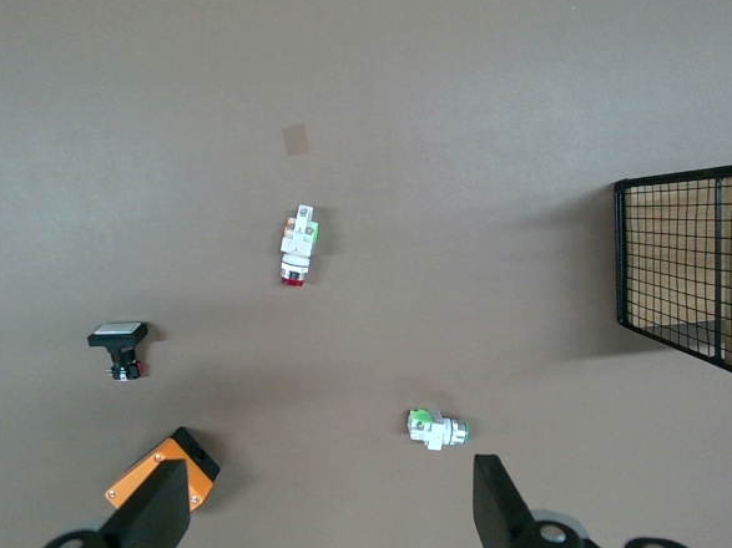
Looking at this photo, what's the depth of the spot at <36, 8> in inches? Roughly is fine.
about 19 inches
The spot at <107, 166> is how far from the camera in inches? Roughly is fine.
about 20 inches
Say the depth of the spot at <15, 497>. Answer in inches. Roughly is fine.
about 22 inches
Estimate how far from the lens the spot at <470, 328> is. Answer in inches. Roughly is fine.
about 21 inches
How far away from the viewer does the spot at <281, 445> sit in inches? Roughly is fine.
about 22 inches
Tell me how far it is between the spot at <107, 166> and the spot at <44, 18>. Answer in inches. Roughly is fine.
about 6 inches
What's the depth to the spot at <44, 18> in inches? Roughly is fine.
about 19 inches
